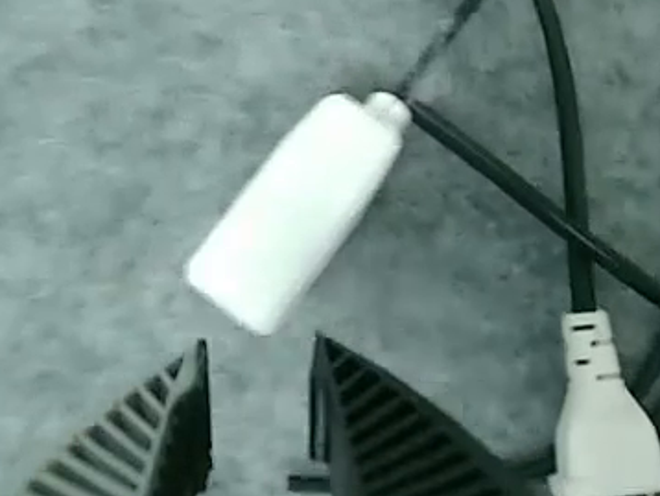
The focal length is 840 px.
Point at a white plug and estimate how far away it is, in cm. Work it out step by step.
Location: (314, 187)
Opposite edges: (260, 166), (350, 234)
Size in the image = sqrt((350 - 260)**2 + (234 - 166)**2) = 113 px
Actual size ~ 1.9 cm
Distance = focal length * actual size / size in the image = 840 * 1.9 / 113 = 14.1 cm
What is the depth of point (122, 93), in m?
0.168
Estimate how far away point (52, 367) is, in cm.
16.5
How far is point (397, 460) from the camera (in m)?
0.093
